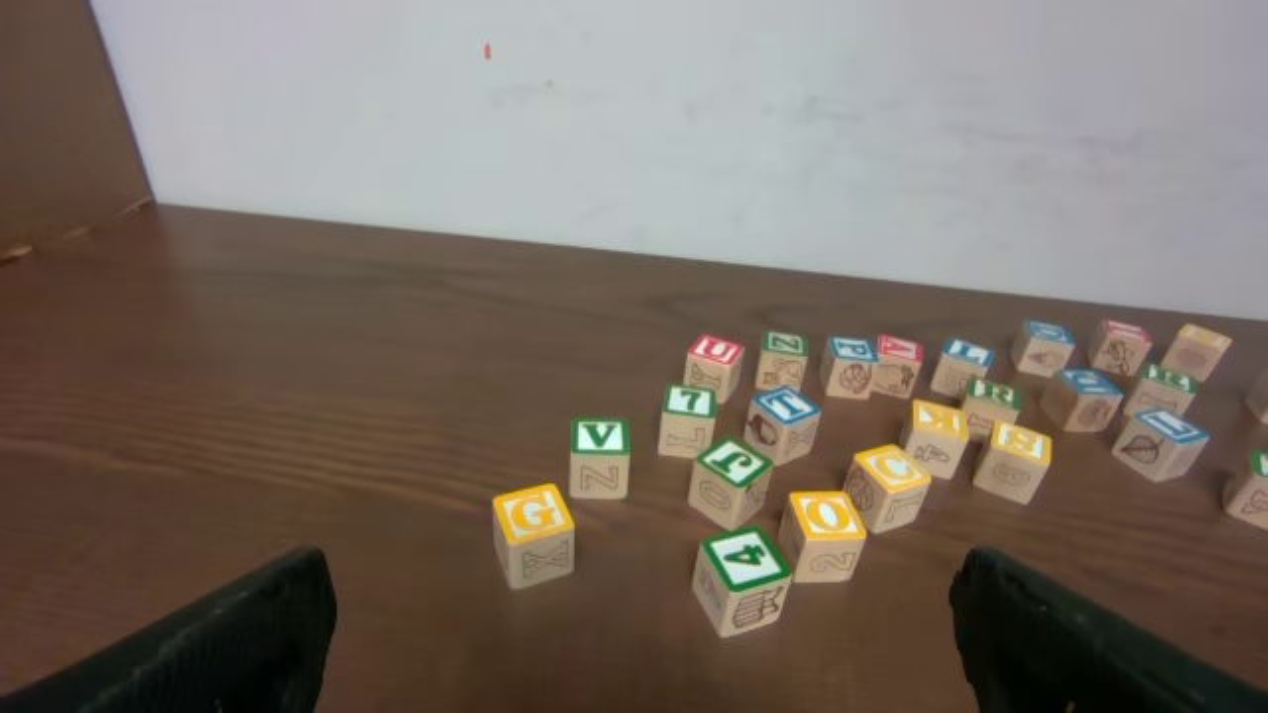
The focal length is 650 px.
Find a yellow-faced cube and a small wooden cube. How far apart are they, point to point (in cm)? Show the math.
Yellow-faced cube: pixel (1015, 462), depth ≈ 35.0 cm
Small wooden cube: pixel (535, 531), depth ≈ 27.7 cm
Gap in the image plane ≈ 25.1 cm
Depth gap = 35.0 - 27.7 = 7.3 cm
Total distance = √(gap in the image plane² + depth gap²) = √(25.1² + 7.3²) = 26.1 cm
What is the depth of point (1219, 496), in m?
0.377
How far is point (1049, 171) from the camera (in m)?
0.553
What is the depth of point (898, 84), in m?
0.530
